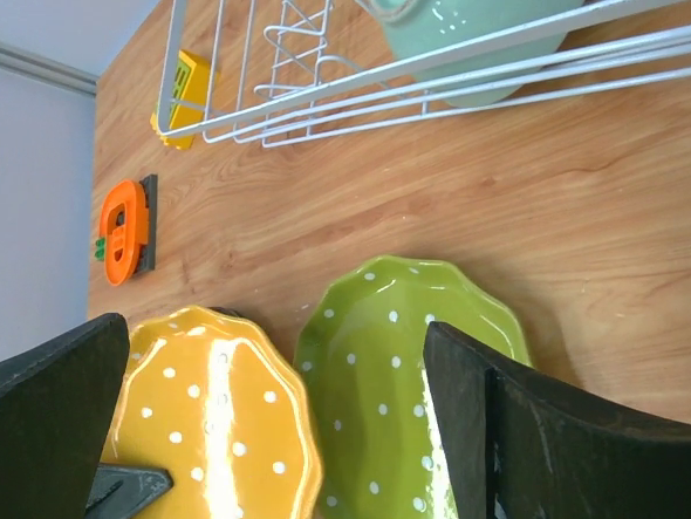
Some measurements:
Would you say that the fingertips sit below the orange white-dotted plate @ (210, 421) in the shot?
Nope

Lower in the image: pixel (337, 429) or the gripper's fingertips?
Pixel (337, 429)

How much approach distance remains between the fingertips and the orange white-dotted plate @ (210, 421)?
59mm

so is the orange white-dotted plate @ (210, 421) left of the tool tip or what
Yep

